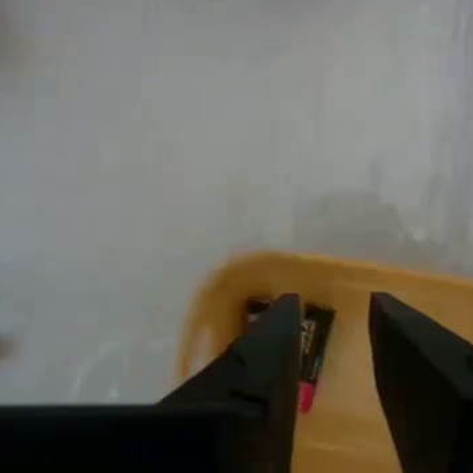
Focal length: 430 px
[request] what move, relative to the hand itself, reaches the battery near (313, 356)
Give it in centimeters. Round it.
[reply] 0 cm to the left, 7 cm down and 8 cm forward.
